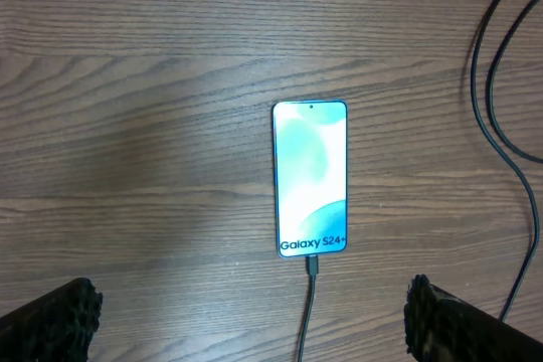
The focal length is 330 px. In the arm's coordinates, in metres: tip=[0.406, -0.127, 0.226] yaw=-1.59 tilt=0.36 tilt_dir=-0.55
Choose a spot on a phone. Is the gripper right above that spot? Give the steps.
Phone: pixel (310, 121)
Going straight down, the gripper lands at: (210, 180)
Offset right in the image ≈ 0.096 m
Offset up in the image ≈ 0.059 m
Image right, in the arm's axes = (cos(yaw), sin(yaw)) = (cos(-1.59), sin(-1.59)) = (-0.019, -1.000)
Image up, in the arm's axes = (-sin(yaw), cos(yaw)) = (1.000, -0.019)
Move = offset right × image right + offset up × image up = 0.096 × (-0.019, -1.000) + 0.059 × (1.000, -0.019) = (0.057, -0.097) m
Target = tip + move = (0.406, -0.127) + (0.057, -0.097) = (0.463, -0.224) m
Length of the move = √(0.057² + (-0.097)²) = 0.113 m
Lined up (within 0.02 m)? 0.113 ≥ 0.02, so no
